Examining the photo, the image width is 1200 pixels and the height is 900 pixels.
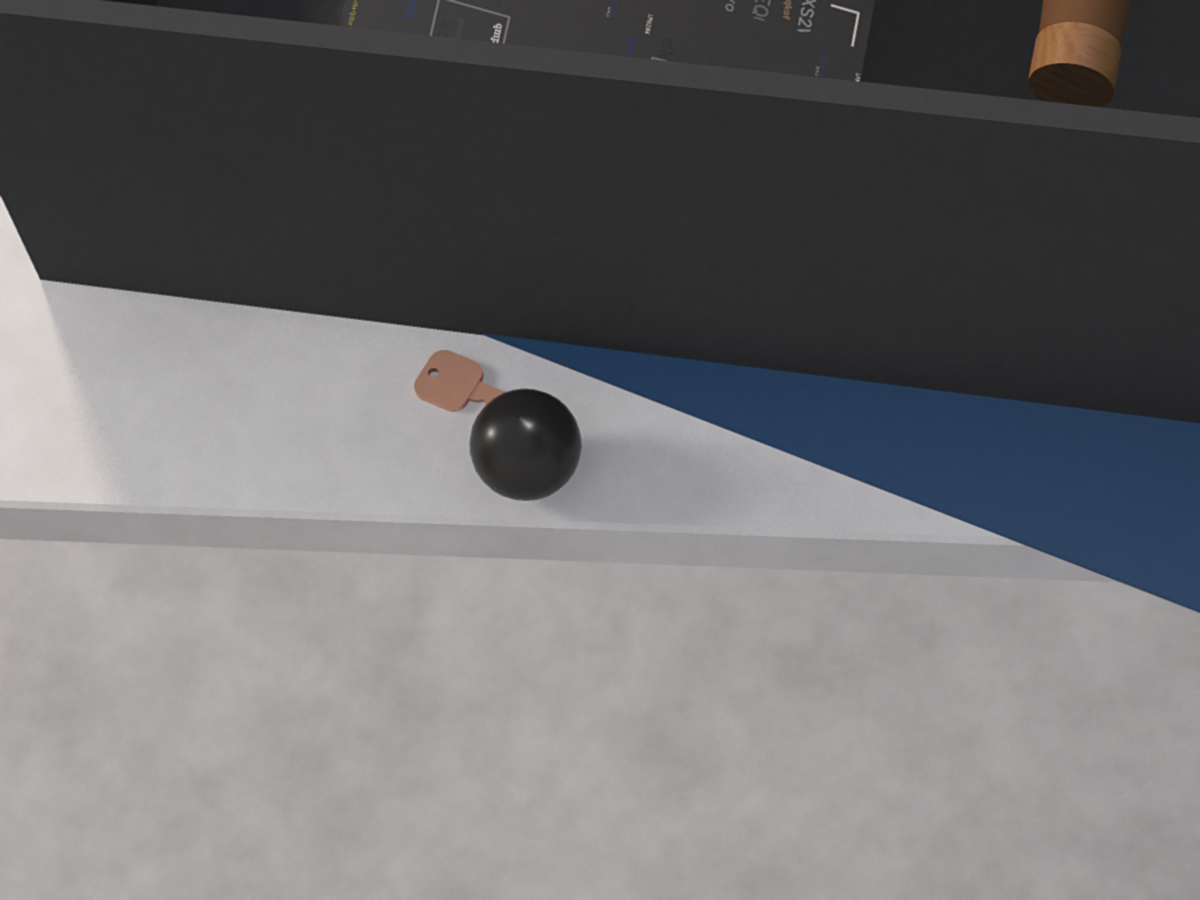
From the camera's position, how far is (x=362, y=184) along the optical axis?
113.9 cm

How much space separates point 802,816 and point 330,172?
30.52 inches

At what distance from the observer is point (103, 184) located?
1.176 metres

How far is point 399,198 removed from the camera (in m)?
1.142

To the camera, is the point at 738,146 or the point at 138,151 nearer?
the point at 738,146

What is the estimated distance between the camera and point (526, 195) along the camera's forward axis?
112.2 cm

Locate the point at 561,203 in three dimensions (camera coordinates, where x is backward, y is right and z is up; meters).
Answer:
(-1.122, -0.013, 0.084)

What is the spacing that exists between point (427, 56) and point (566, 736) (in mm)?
849

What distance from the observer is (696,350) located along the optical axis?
1.188m

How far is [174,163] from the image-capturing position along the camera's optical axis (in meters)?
1.153

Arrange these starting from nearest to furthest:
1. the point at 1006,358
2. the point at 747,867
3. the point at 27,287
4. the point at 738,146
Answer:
the point at 738,146 < the point at 1006,358 < the point at 27,287 < the point at 747,867

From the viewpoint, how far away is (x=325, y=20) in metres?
1.290

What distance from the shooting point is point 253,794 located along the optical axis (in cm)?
186.6

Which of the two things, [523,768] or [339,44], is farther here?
[523,768]

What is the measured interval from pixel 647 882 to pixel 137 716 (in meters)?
0.318

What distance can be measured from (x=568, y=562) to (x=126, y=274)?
720mm

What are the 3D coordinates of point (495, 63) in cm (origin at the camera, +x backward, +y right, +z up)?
(-106.0, -3.4, 12.5)

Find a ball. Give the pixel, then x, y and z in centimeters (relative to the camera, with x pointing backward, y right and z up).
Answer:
(525, 444), at (-114.2, -2.6, 0.2)
